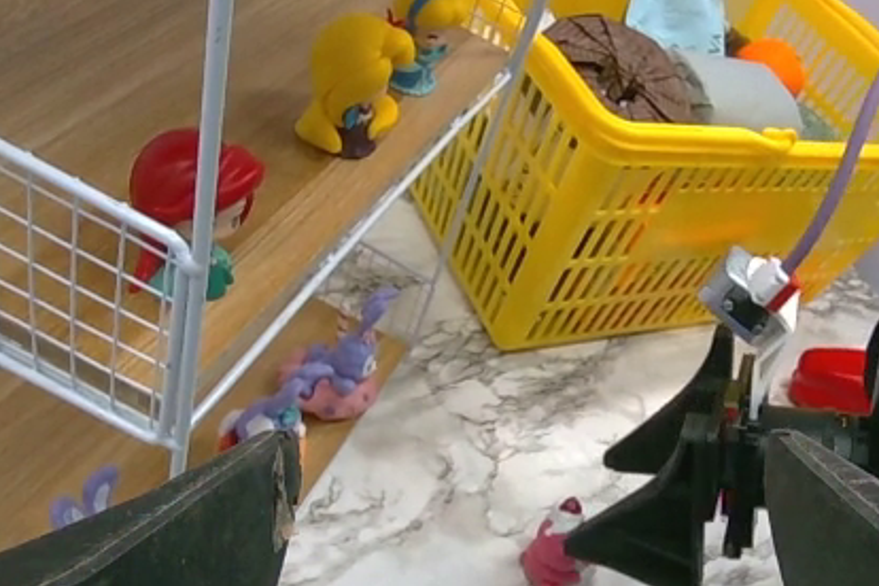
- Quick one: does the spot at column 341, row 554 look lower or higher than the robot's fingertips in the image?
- Lower
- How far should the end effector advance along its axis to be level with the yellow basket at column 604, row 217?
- About 13.2 in
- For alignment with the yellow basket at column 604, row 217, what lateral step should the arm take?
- 1.3 in to the right
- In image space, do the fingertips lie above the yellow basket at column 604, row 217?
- No
